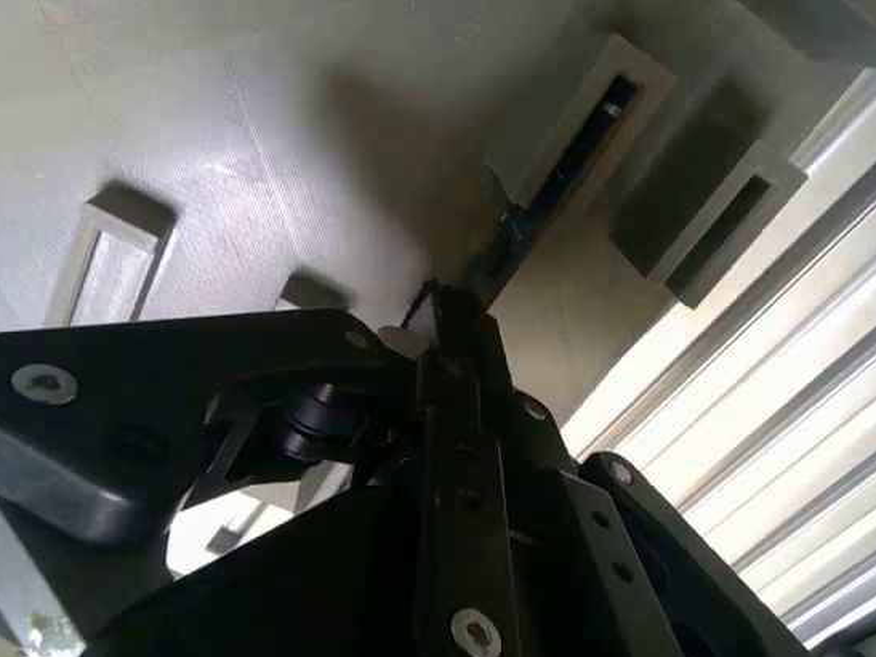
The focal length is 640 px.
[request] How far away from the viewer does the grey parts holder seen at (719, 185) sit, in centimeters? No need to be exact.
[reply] 13 cm
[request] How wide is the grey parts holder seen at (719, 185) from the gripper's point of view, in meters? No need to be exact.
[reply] 0.04 m
